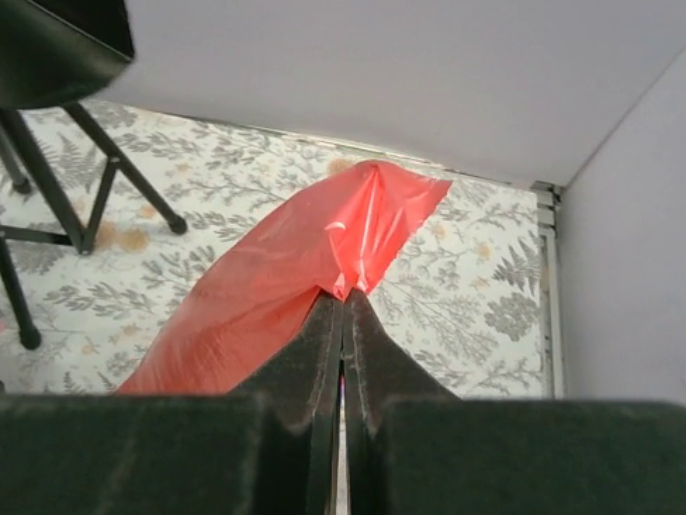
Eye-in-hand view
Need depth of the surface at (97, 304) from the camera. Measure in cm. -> Roughly 56.4 centimetres.
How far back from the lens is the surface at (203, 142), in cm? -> It's 67.1 centimetres away.
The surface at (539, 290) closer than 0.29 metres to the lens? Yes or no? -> No
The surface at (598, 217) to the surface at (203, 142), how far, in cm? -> Roughly 47.7 centimetres.
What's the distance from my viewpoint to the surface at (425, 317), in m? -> I'd estimate 0.610 metres.
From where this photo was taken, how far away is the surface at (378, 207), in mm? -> Maybe 154 millimetres.
